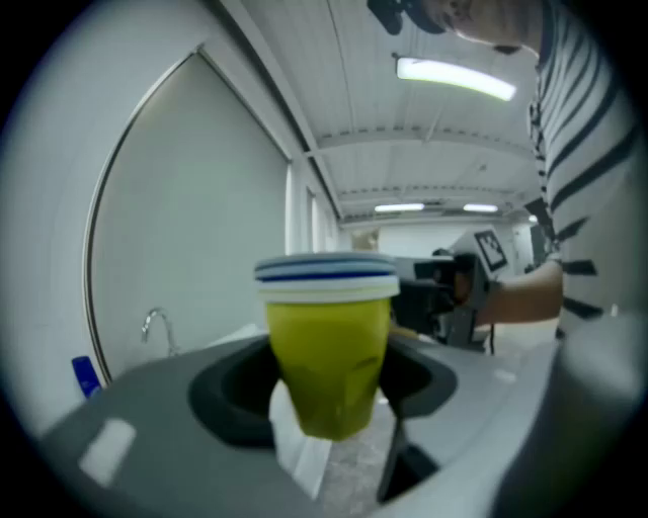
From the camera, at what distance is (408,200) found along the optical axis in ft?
11.234

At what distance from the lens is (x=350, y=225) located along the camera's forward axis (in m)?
4.701

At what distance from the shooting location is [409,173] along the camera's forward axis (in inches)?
99.63

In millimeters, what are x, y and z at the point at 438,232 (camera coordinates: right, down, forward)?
(3633, -830, 4232)

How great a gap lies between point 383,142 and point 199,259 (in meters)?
2.198

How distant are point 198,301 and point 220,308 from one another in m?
0.144

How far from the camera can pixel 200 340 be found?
57.0 cm

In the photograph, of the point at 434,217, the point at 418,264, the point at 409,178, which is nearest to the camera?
the point at 418,264

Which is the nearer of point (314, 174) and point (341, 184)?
point (314, 174)

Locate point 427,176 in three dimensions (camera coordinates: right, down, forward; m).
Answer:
(2.084, -1.673, 2.572)

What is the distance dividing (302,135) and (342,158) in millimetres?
764

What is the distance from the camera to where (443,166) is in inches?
85.14

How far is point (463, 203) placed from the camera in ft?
11.680

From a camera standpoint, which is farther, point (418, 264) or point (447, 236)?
point (447, 236)

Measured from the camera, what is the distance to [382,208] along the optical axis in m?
3.357

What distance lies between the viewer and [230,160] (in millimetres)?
822

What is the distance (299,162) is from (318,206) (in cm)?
107.6

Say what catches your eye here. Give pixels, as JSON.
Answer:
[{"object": "cup", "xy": [329, 344]}]
